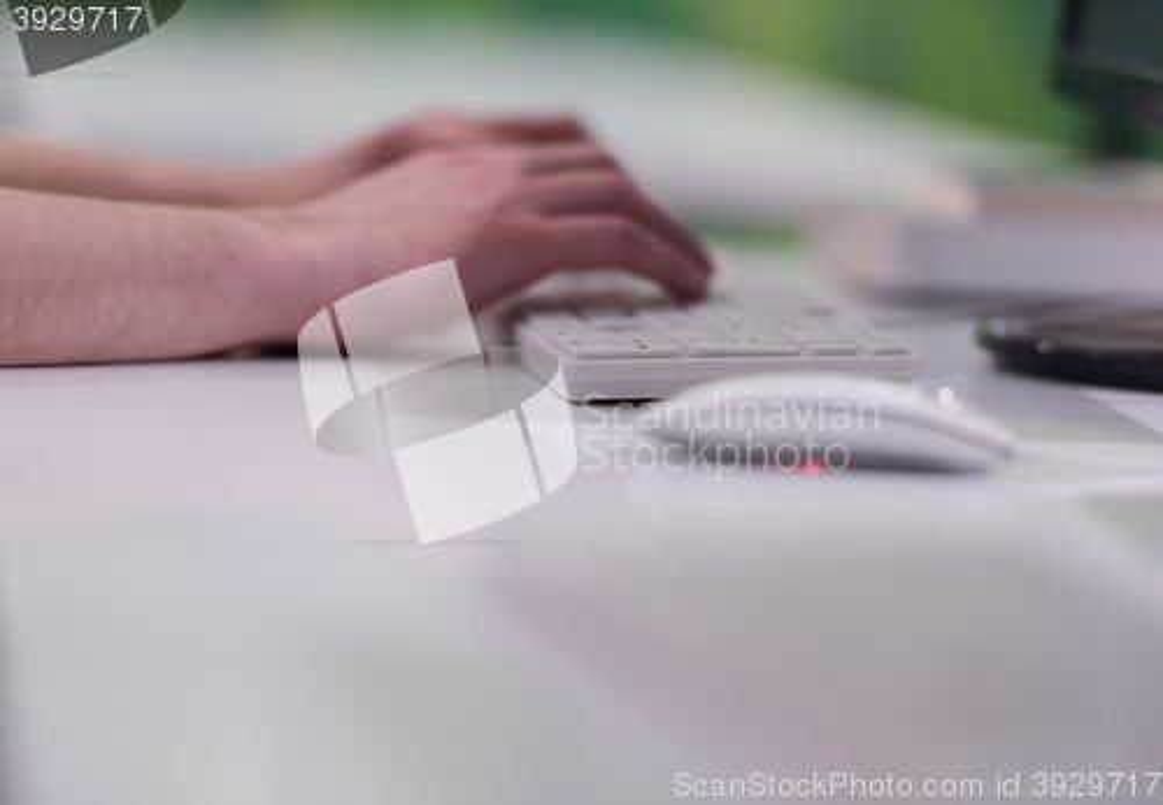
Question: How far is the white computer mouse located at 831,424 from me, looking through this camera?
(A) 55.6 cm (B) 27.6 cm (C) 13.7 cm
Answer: A

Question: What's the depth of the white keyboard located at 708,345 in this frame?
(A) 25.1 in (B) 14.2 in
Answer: A

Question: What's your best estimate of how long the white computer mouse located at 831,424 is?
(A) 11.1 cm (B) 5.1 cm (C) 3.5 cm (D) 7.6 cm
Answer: A

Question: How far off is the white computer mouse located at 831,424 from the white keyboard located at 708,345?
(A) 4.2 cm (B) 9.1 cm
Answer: B

